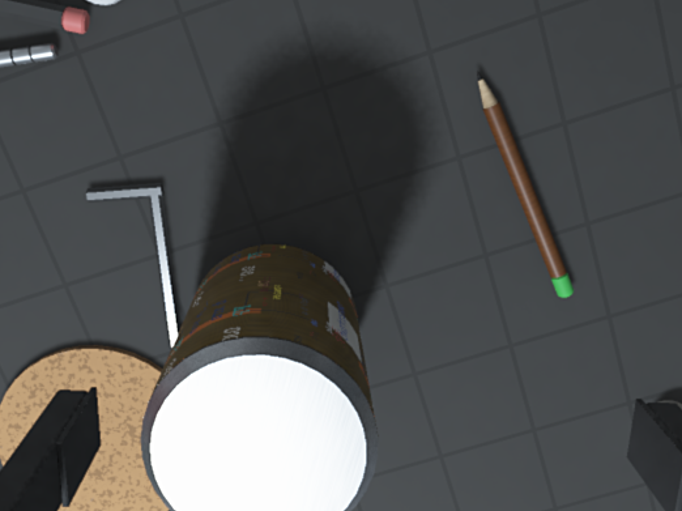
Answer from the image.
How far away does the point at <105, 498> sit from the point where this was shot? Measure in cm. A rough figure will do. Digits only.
35
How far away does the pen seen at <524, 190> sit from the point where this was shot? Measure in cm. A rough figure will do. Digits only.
31
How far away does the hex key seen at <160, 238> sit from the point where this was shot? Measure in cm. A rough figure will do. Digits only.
31
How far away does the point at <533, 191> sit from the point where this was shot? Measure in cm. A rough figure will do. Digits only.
31
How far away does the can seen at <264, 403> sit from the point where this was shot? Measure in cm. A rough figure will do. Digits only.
22
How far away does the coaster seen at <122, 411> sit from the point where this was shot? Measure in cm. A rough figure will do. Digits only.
34
